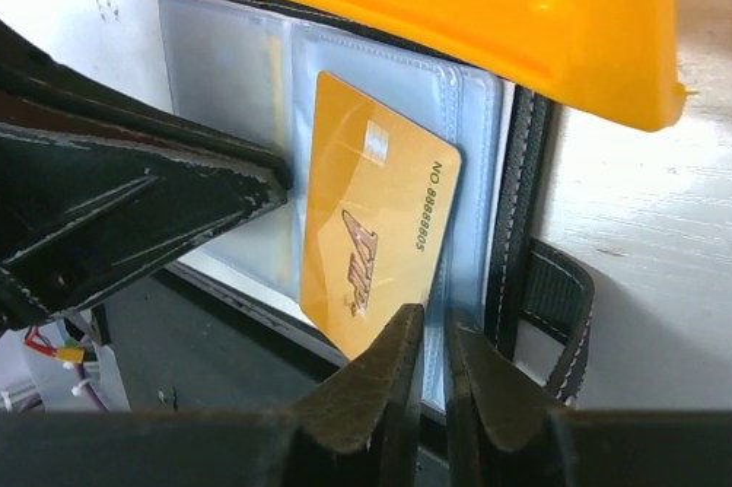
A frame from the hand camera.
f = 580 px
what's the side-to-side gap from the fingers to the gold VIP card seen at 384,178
0.5 in left, more or less.
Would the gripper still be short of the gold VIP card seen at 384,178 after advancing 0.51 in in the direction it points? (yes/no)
yes
